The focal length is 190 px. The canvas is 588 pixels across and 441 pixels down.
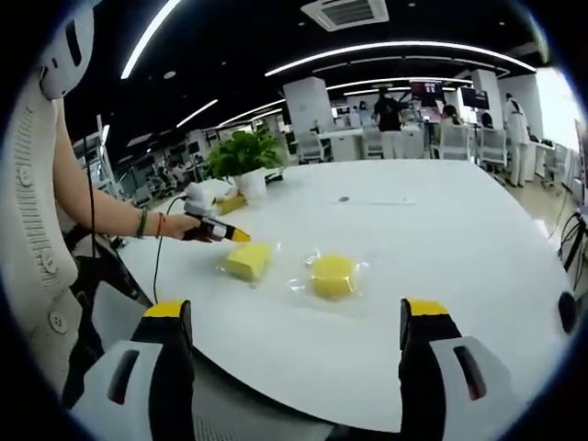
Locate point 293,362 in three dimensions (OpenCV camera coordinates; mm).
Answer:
(-2, 204, 217)

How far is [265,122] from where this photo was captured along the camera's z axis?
5.052 meters

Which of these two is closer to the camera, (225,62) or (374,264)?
(374,264)

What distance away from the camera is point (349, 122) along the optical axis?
5.066 metres

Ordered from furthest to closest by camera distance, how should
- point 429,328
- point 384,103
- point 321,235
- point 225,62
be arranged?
point 225,62 → point 384,103 → point 321,235 → point 429,328

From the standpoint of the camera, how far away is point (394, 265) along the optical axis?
335 millimetres

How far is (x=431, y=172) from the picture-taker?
28.26 inches

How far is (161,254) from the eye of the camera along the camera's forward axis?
0.606m

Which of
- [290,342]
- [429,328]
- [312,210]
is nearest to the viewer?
[429,328]

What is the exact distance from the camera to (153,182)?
441.4 centimetres

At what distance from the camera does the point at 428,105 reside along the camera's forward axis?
2.304 m

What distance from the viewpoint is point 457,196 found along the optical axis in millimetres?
483

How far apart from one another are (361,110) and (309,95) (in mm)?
1597

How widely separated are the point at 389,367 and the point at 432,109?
12.118 ft

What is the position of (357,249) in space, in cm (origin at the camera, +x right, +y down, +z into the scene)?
(13.9, 7.1, 41.1)

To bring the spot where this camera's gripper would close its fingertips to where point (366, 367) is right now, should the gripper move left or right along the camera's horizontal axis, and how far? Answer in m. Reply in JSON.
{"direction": "right", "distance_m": 0.081}

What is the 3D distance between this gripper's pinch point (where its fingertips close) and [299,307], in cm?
20.8

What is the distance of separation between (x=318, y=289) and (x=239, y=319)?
154 mm

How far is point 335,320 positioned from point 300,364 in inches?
3.54

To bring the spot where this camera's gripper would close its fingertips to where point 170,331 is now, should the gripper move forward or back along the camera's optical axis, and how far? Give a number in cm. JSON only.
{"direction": "back", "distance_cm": 6.2}

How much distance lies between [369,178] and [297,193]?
1.074ft

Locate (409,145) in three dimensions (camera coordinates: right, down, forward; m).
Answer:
(1.772, -1.117, 2.493)

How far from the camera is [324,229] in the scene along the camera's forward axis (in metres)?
0.519

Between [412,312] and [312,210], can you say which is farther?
[312,210]

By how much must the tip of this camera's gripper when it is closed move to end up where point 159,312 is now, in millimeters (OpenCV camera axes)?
(-84, -4, -52)

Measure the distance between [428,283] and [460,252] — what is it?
12.5 cm

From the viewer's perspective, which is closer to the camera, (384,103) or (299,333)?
(299,333)
